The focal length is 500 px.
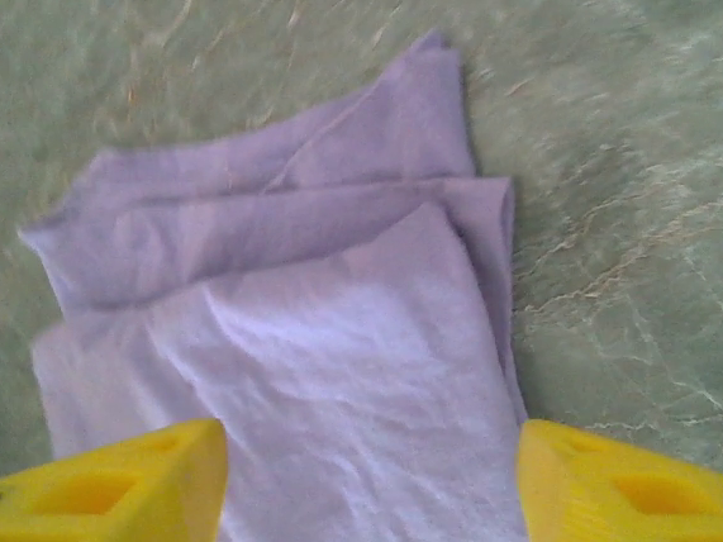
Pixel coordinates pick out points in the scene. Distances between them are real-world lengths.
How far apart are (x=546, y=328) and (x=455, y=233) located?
2.13 inches

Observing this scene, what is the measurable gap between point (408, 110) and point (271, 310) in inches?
3.50

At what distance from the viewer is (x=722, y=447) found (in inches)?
6.48

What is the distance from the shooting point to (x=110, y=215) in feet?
0.84

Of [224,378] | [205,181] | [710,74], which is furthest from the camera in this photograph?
[205,181]

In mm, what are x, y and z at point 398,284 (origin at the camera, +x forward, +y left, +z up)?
(162, -12, -4)

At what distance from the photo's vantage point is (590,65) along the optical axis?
0.519 ft

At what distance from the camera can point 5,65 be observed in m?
0.27

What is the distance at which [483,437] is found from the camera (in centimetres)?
16.6

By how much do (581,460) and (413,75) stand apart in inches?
5.62

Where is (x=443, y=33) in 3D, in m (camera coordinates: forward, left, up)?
(0.174, -0.030, 0.085)

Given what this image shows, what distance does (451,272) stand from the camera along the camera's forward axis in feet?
0.52

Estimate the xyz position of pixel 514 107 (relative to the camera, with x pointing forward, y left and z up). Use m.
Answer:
(0.170, -0.054, 0.058)

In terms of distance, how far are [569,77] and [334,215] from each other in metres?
0.10

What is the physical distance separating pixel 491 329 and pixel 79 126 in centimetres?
23.3

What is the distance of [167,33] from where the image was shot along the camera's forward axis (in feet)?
0.73

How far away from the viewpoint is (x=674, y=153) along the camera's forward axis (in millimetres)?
154

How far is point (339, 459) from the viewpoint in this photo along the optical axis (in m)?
0.19

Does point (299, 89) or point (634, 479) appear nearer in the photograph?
point (634, 479)

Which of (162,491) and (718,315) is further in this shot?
(718,315)

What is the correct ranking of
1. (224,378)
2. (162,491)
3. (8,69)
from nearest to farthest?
(162,491) < (224,378) < (8,69)

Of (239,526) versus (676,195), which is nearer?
(676,195)

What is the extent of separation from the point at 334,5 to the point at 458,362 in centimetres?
14.3
